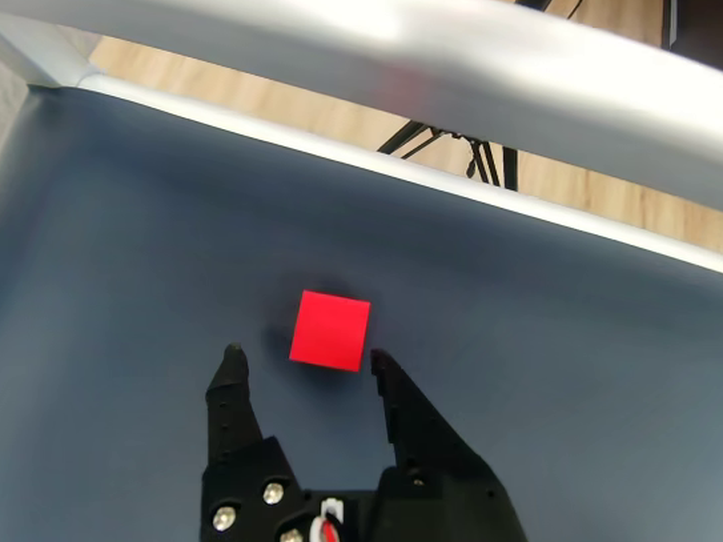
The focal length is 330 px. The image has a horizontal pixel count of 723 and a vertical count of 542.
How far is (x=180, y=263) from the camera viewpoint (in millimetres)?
161

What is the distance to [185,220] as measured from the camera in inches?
6.41

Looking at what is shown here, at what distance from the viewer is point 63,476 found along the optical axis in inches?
5.90

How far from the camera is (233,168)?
16.7cm

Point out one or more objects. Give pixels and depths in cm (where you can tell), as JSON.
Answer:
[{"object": "dark worktop", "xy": [92, 276], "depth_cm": 15.8}, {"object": "cube", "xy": [330, 330]}]

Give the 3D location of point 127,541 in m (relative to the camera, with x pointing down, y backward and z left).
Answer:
(0.125, -0.149, 0.109)

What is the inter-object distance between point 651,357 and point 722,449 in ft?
0.189

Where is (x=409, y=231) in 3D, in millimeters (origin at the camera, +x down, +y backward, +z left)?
(-20, -168, -24)

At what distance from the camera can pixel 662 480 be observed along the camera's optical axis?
16.5cm

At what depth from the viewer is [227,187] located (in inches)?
6.53

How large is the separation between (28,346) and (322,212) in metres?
0.158

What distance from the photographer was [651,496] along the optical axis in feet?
0.539

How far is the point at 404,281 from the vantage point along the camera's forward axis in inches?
6.52

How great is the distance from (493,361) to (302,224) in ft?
0.382

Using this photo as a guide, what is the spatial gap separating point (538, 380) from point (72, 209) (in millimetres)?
248
